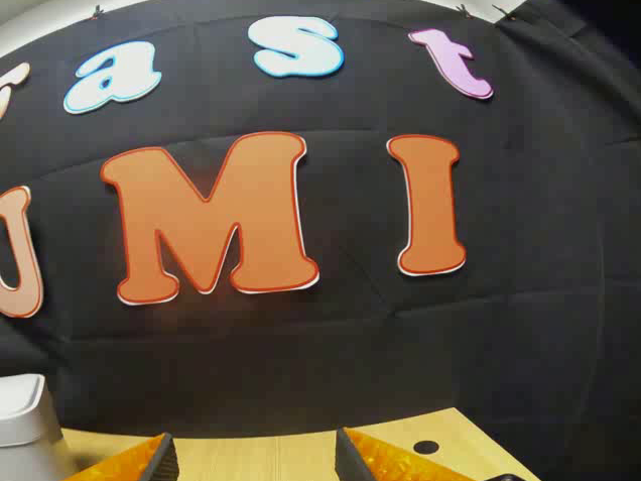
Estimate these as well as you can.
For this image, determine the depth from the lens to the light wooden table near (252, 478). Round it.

From where the picture was taken, the light wooden table near (252, 478) is about 43 centimeters away.

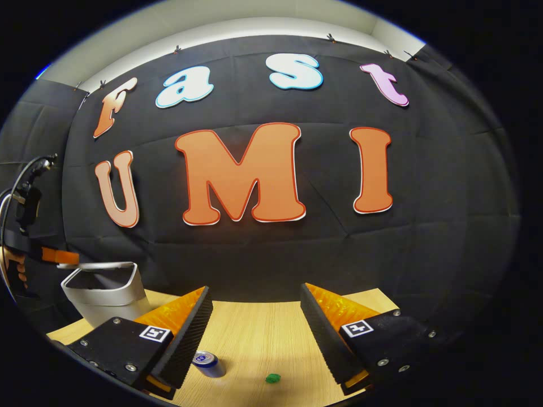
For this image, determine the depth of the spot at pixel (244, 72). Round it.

From where the picture was taken, the spot at pixel (244, 72) is about 49 centimeters away.

